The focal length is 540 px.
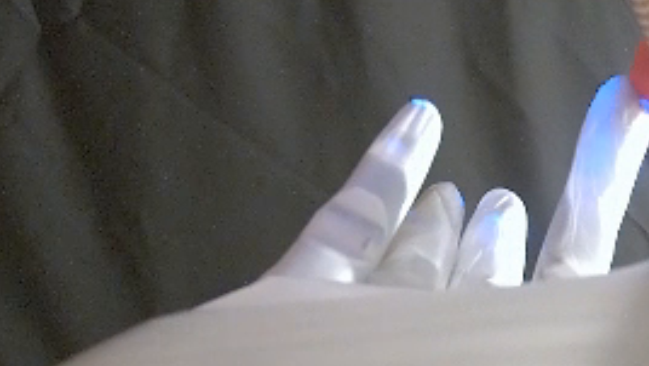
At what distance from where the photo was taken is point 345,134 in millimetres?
602

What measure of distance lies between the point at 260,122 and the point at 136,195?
0.13m

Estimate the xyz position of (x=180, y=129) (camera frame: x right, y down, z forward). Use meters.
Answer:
(-0.124, -0.042, 0.594)

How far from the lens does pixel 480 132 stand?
24.01 inches

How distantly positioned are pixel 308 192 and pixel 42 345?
29.7cm

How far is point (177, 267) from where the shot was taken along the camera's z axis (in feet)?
2.06

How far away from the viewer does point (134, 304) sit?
2.090 feet

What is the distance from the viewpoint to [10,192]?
601mm

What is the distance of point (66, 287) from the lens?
2.064 feet

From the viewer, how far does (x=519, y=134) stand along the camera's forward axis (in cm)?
61.2

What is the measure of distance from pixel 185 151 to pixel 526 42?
0.37 meters

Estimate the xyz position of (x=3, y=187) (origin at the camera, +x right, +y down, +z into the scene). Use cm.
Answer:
(-26.6, 1.1, 59.9)

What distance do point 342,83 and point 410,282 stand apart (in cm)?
48.2

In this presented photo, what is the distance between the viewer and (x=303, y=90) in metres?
0.59

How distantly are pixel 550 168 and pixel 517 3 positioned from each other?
0.18 meters

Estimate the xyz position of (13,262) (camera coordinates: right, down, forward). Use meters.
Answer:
(-0.273, 0.076, 0.620)

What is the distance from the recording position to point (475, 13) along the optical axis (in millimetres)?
578
